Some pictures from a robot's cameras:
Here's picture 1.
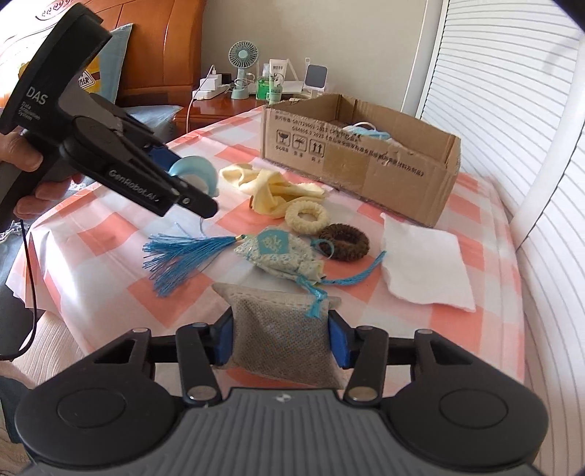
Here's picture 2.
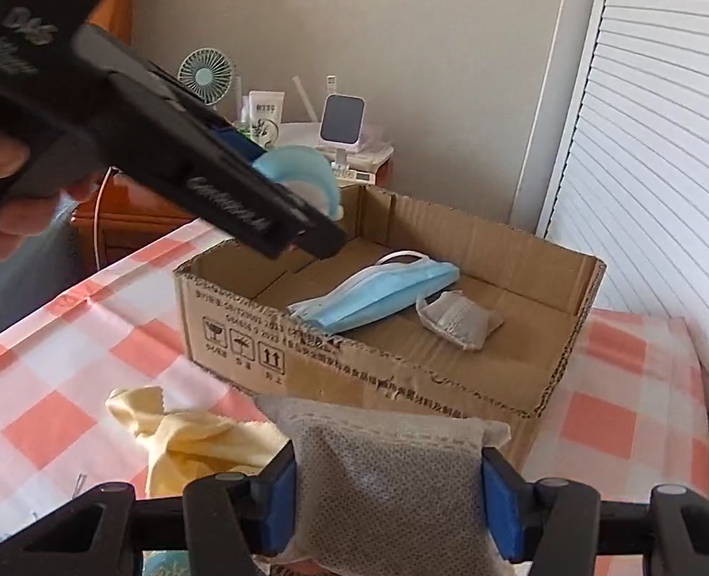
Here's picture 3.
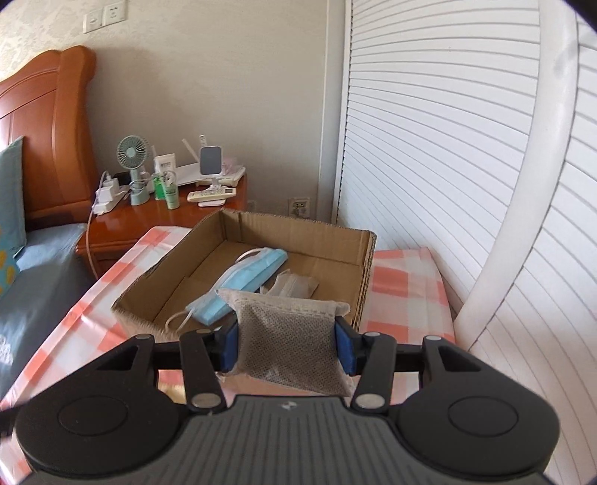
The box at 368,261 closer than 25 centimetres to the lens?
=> No
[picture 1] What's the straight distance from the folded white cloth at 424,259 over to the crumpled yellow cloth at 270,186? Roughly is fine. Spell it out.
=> Seventeen centimetres
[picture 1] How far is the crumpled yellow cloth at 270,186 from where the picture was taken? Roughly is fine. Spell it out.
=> Twenty-seven centimetres
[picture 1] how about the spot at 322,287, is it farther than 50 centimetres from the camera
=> No
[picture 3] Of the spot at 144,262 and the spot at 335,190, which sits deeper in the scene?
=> The spot at 335,190
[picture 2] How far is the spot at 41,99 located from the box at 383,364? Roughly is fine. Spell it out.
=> Twenty-two centimetres
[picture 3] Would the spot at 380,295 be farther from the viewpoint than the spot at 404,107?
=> No
